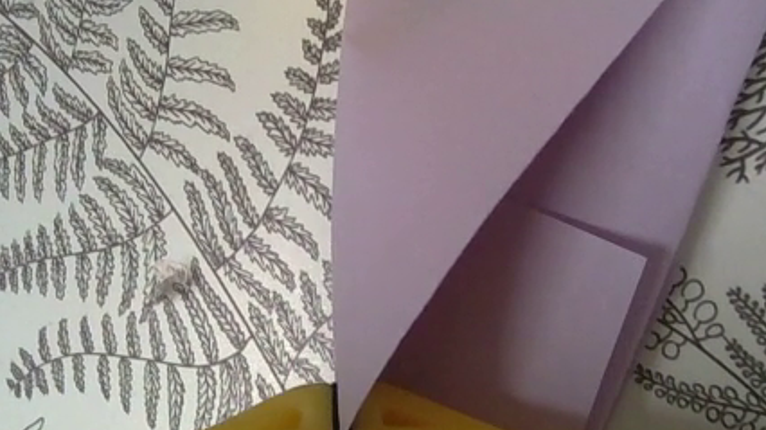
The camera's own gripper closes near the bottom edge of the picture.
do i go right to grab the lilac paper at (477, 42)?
Yes.
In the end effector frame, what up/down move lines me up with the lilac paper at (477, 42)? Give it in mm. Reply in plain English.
Shift 46 mm up to line up.
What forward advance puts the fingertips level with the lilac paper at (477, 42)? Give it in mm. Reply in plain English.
Around 18 mm to go.
